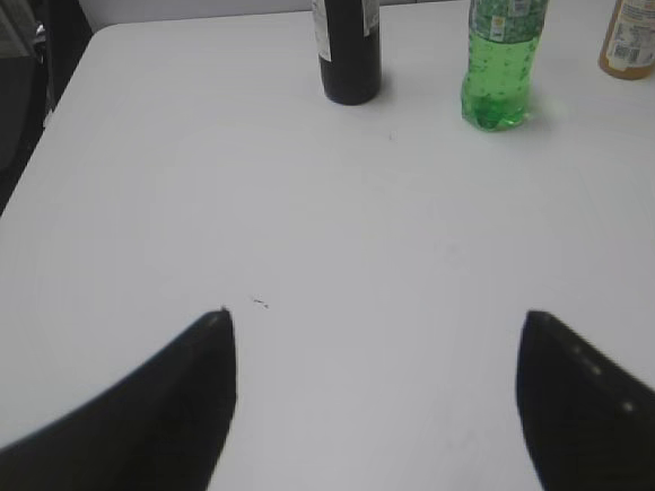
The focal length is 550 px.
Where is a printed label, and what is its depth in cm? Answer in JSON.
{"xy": [505, 5], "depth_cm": 40.2}
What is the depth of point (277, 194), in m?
0.44
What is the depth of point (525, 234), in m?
0.41
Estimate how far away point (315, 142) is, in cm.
48.3
